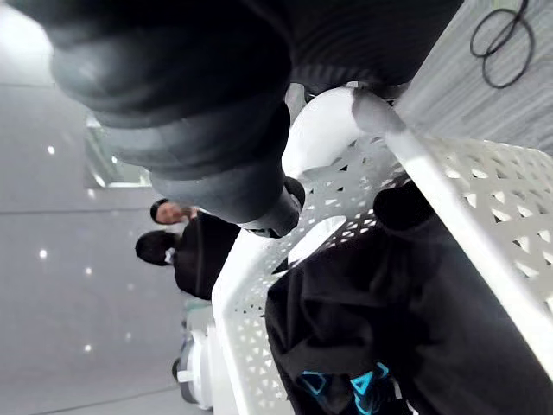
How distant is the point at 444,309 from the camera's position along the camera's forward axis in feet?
0.467

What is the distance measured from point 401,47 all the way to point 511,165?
4.02 inches

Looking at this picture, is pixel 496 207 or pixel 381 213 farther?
pixel 381 213

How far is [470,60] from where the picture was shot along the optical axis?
0.734m

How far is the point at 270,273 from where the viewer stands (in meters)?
0.233

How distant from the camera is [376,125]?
104mm

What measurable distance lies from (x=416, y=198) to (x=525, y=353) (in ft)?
0.277

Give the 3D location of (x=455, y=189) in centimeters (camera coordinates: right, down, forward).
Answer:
(7.0, -1.0, 9.8)

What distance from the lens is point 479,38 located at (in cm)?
70.7

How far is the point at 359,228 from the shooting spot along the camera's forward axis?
0.191 meters

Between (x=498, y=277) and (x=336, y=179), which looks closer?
(x=498, y=277)

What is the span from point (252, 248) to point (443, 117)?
0.903m

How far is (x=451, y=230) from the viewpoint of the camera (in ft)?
0.313

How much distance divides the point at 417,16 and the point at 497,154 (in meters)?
0.108

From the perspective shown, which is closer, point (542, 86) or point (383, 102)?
point (383, 102)

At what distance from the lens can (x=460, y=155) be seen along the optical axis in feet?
0.376

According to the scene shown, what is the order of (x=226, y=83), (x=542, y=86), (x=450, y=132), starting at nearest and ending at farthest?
(x=226, y=83) < (x=542, y=86) < (x=450, y=132)

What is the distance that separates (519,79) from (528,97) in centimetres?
5.2

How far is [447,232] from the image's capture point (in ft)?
0.438

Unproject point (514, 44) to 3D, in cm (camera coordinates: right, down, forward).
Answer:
(60.6, -42.5, 62.7)

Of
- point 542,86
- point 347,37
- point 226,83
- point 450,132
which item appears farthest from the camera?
point 450,132

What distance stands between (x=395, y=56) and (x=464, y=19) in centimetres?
99.1

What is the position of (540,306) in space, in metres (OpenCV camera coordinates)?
(0.080, 0.027, 0.075)
